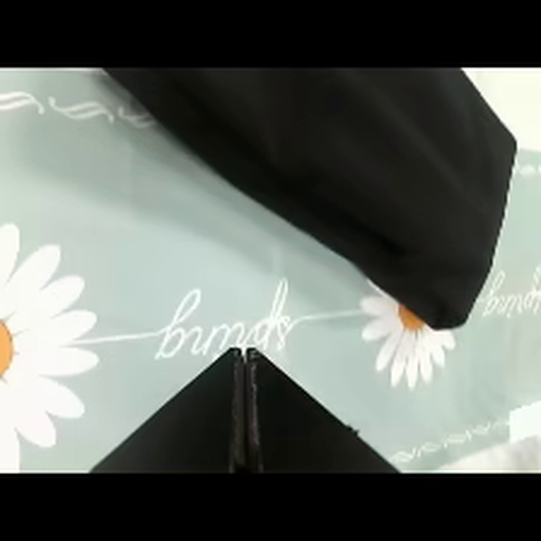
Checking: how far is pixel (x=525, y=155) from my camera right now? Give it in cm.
52.9 centimetres.
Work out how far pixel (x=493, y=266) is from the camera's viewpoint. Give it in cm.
50.9 centimetres.
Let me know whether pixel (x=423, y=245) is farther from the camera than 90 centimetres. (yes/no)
No.
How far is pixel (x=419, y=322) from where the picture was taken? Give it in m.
0.450 metres.
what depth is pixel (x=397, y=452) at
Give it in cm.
43.8 centimetres.
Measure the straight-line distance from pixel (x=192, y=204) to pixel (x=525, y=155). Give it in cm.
35.5 centimetres.
